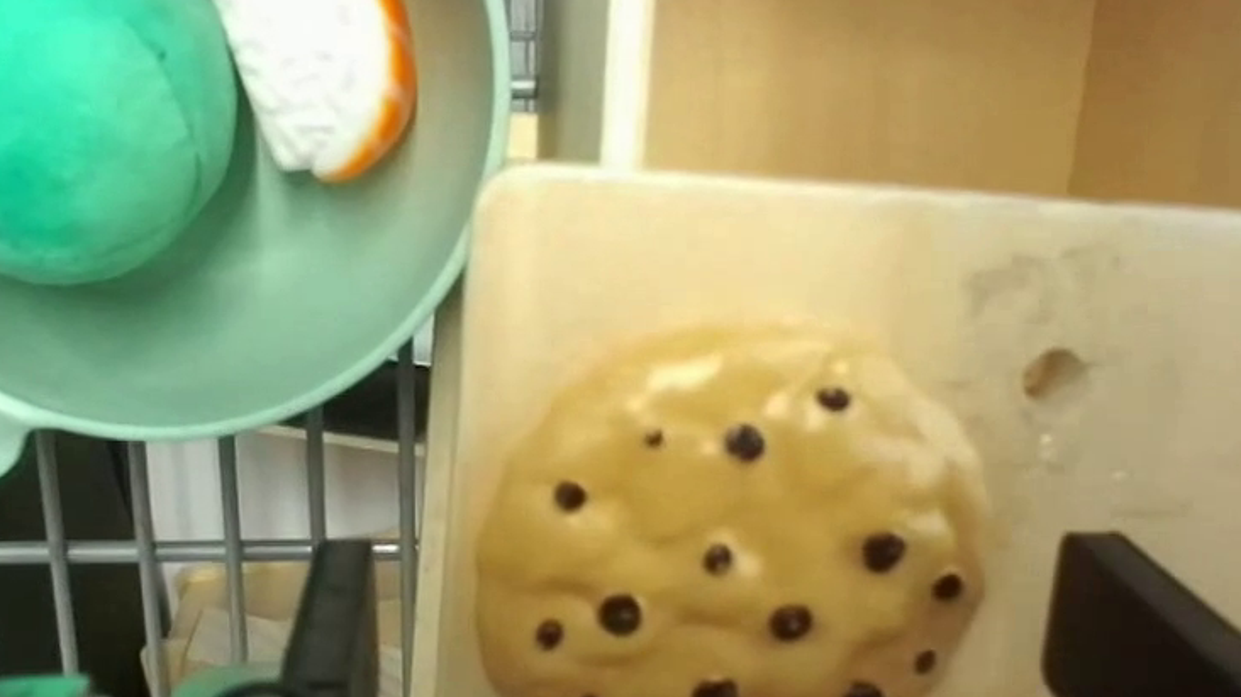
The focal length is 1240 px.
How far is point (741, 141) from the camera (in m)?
0.241
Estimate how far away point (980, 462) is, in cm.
16.2
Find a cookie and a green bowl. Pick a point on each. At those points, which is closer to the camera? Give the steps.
Cookie: at (726, 550), depth: about 15.4 cm
Green bowl: at (192, 350), depth: about 23.9 cm
Depths: 15.4 < 23.9
Closer to the camera: cookie
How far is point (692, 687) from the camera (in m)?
0.161
